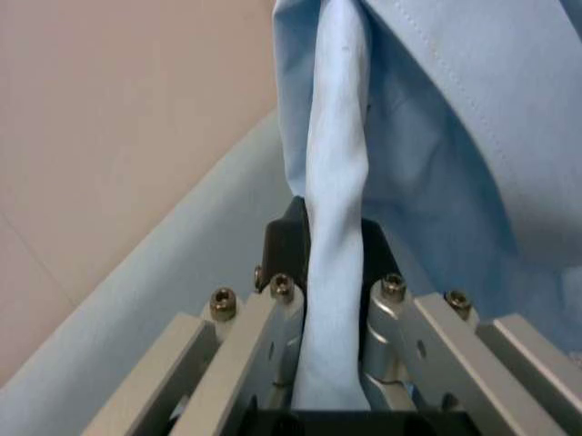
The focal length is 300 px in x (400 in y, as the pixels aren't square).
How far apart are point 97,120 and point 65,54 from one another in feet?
0.275

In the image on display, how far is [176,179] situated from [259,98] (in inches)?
11.89

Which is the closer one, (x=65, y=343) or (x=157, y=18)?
(x=65, y=343)

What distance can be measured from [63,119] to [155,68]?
0.184 meters

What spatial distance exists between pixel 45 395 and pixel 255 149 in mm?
457

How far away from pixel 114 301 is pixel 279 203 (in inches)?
13.69

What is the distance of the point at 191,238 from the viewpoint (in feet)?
1.692

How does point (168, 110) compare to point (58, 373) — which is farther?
point (168, 110)

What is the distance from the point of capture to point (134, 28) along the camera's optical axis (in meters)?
0.549

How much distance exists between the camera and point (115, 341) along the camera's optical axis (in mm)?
419

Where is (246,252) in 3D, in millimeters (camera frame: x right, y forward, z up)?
(-80, 585, -47)

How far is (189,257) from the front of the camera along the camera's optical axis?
1.654 ft

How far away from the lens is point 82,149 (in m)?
0.484

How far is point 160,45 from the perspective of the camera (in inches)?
23.17

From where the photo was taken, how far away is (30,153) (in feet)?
1.419

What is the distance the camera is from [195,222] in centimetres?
52.9

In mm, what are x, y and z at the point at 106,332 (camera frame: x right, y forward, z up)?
(-255, 416, -119)

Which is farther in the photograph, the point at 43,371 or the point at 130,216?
the point at 130,216

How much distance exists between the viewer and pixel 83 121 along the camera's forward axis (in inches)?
19.12

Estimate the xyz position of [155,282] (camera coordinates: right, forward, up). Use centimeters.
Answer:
(-20.7, 46.5, -7.4)

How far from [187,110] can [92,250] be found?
0.919ft
